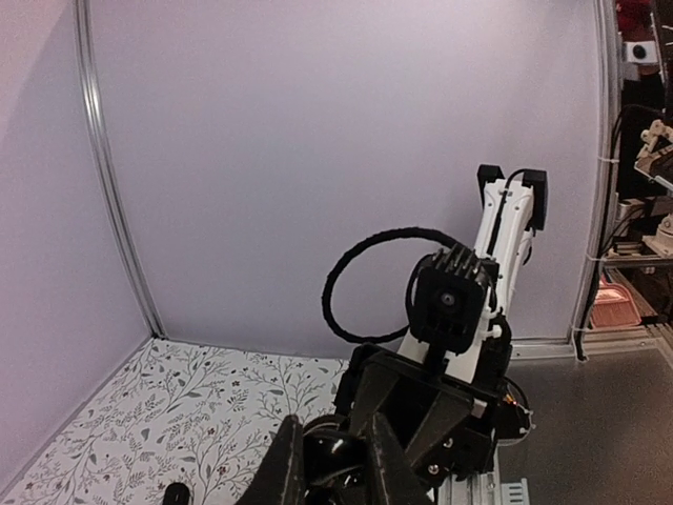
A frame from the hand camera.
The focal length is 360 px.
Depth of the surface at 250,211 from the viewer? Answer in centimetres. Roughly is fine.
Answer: 69 centimeters
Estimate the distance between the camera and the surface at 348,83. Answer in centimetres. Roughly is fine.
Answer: 55 centimeters
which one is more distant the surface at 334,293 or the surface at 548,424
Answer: the surface at 334,293
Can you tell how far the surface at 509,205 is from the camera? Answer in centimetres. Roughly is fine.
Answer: 39 centimeters
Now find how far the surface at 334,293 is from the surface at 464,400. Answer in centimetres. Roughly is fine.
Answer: 54 centimeters
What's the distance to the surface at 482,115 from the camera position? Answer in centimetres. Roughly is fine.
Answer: 52 centimeters
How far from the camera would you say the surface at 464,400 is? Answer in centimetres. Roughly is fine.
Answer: 18 centimeters
